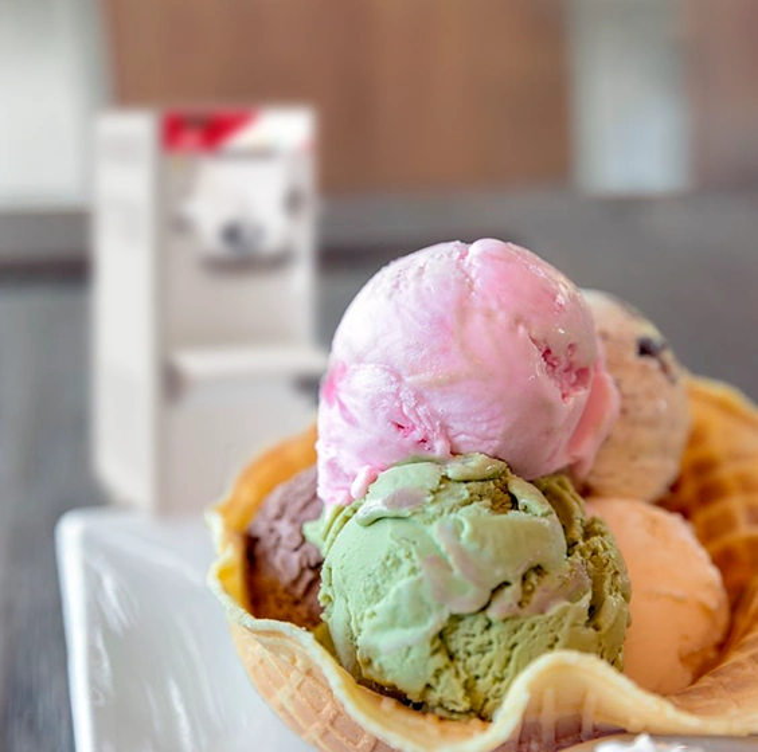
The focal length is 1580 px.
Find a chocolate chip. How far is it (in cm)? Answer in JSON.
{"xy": [657, 355], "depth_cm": 38.8}
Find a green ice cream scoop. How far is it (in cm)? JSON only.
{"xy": [467, 583], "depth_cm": 29.4}
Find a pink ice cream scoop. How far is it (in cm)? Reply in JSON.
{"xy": [462, 368], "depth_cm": 31.4}
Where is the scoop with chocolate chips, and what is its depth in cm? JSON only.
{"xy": [640, 406], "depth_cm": 37.6}
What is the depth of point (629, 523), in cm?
34.9
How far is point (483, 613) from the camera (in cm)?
29.6
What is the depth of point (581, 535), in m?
0.32
